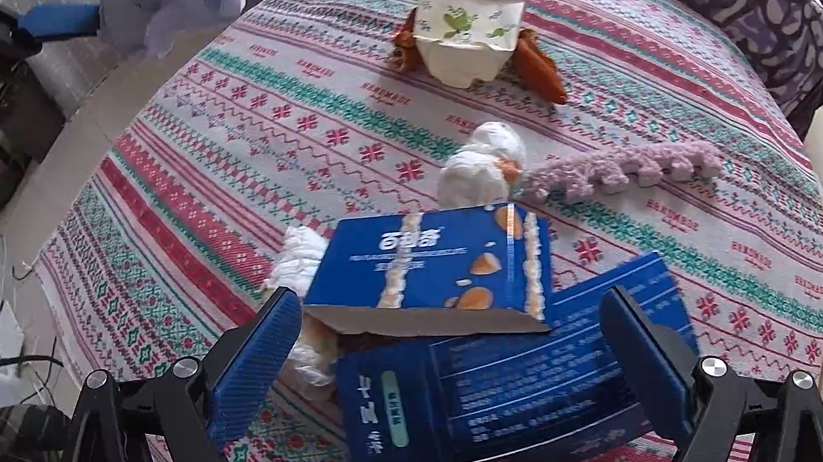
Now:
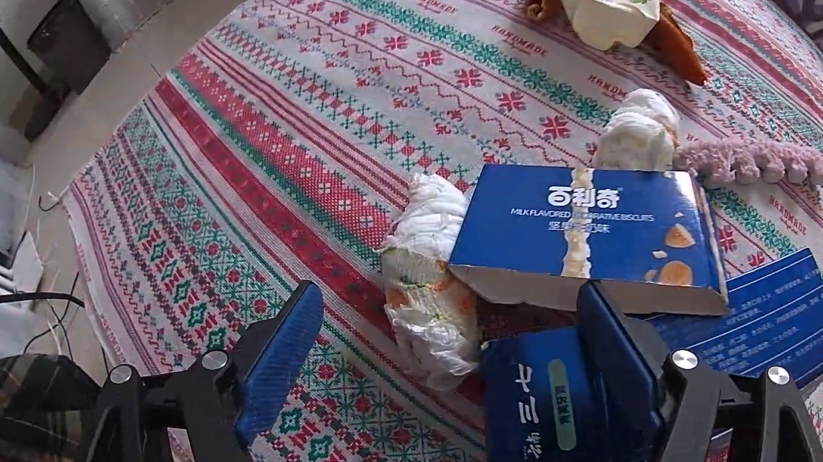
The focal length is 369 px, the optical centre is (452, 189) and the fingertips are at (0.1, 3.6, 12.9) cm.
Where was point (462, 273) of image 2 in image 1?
[312, 310]
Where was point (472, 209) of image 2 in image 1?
[326, 255]
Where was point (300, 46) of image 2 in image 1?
[208, 122]
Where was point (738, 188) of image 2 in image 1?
[605, 198]
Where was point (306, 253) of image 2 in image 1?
[217, 298]
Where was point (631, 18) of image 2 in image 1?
[483, 55]
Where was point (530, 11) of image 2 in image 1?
[395, 63]
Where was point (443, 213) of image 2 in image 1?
[301, 258]
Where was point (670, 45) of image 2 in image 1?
[529, 71]
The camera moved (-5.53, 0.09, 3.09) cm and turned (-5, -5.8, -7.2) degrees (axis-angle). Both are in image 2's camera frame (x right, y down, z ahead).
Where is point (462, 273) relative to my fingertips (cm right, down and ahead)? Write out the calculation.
Match in image 1: (312, 310)
Lens distortion: too large to triangulate
Depth by eye ≈ 12.7 cm
Right of the camera = (x - centre x) × depth / focal length = (462 - 452) × 12.7 / 369 = 0.3 cm
Down from the camera = (y - centre y) × depth / focal length = (273 - 189) × 12.7 / 369 = 2.9 cm
From the fingertips = (right, down, depth) - fingertips = (0.3, 2.9, 12.7) - (0.1, 3.6, 12.9) = (0.2, -0.7, -0.2) cm
Between the fingers? yes
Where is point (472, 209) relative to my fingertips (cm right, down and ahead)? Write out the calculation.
Match in image 1: (326, 255)
Lens distortion: too large to triangulate
Depth by eye ≈ 14.2 cm
Right of the camera = (x - centre x) × depth / focal length = (472 - 452) × 14.2 / 369 = 0.8 cm
Down from the camera = (y - centre y) × depth / focal length = (209 - 189) × 14.2 / 369 = 0.8 cm
From the fingertips = (right, down, depth) - fingertips = (0.8, 0.8, 14.2) - (0.1, 3.6, 12.9) = (0.7, -2.8, 1.3) cm
Between the fingers? no
